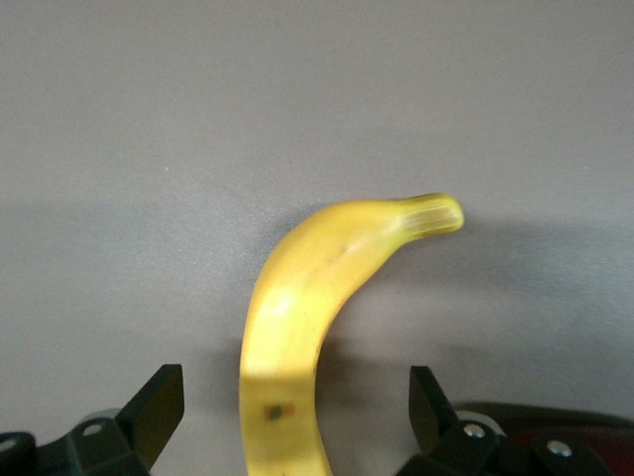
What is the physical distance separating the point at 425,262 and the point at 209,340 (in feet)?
0.369

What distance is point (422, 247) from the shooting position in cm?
18.1

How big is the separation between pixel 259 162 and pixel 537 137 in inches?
5.19

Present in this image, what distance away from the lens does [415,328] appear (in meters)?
0.180

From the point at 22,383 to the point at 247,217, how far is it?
0.149m

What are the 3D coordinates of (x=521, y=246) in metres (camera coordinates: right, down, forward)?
(0.093, 0.002, 0.176)

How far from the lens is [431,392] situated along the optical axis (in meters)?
0.129

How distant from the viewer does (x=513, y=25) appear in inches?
7.03

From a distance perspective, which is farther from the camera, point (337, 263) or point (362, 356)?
point (362, 356)

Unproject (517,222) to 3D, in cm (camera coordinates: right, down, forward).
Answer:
(9.1, -0.9, 17.6)

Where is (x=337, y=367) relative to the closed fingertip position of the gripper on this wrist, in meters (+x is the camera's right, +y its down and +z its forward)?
(0.019, -0.002, 0.020)

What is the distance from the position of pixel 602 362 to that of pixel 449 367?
6.7 centimetres

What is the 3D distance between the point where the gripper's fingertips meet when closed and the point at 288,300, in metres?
0.040

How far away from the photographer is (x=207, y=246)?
19.2 centimetres

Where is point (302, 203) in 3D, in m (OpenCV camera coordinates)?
(-0.009, -0.019, 0.188)

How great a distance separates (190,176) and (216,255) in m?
0.042

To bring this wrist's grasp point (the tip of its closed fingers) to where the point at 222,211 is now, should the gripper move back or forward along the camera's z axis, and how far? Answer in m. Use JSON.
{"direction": "forward", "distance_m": 0.028}

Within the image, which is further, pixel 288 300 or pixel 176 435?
pixel 176 435

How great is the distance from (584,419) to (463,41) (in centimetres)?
18.2

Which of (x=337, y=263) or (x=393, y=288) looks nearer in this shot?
(x=337, y=263)

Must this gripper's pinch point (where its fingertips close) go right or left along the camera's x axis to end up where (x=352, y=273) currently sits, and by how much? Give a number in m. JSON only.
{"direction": "right", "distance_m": 0.023}

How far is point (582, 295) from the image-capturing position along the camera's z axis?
0.564 ft

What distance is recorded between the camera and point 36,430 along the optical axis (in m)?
0.199

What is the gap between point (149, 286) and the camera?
195mm

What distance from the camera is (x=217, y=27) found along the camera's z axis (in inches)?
7.65
